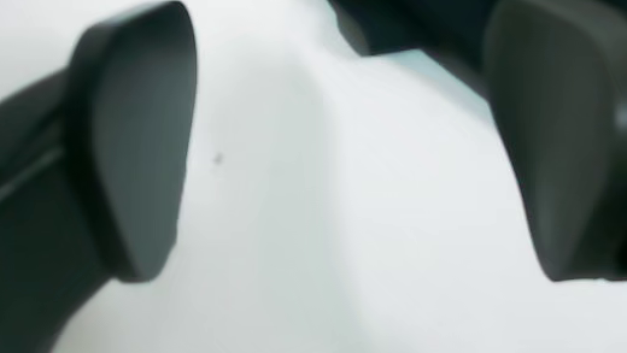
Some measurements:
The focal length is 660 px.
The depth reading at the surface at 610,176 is 3.0 in.
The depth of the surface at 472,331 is 7.0 in.
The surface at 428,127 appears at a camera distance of 7.7 in.
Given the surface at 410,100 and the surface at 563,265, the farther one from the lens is the surface at 410,100.
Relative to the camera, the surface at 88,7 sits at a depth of 8.0 in.
